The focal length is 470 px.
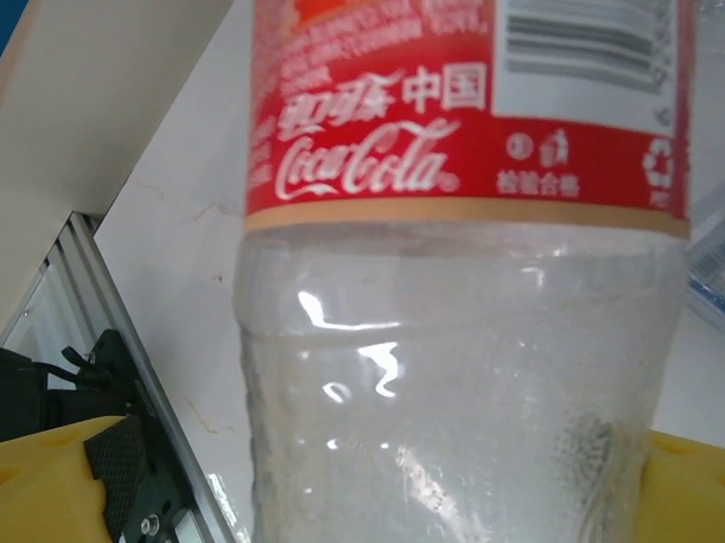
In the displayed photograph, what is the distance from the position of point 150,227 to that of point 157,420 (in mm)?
191

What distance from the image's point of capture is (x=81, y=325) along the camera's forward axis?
477 millimetres

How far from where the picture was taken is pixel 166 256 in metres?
0.419

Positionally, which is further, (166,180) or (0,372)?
(166,180)

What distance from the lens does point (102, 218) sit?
0.570 meters

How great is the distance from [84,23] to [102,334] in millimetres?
314

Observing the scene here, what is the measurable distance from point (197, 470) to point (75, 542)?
0.280 m

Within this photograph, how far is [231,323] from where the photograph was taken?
346mm

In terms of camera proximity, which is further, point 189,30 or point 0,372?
point 189,30

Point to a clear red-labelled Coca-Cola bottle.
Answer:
[455,345]

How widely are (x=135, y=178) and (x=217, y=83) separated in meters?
0.139

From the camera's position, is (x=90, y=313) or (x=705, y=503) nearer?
(x=705, y=503)

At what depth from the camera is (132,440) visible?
0.091 metres

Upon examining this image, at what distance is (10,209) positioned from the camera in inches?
20.37

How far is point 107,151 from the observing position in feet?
1.790

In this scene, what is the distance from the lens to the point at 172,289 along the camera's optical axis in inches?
15.77

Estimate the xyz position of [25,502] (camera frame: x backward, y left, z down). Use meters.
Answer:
(-0.062, 0.046, 0.032)

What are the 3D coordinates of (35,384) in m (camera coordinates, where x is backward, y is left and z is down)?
(-0.307, 0.220, 0.076)
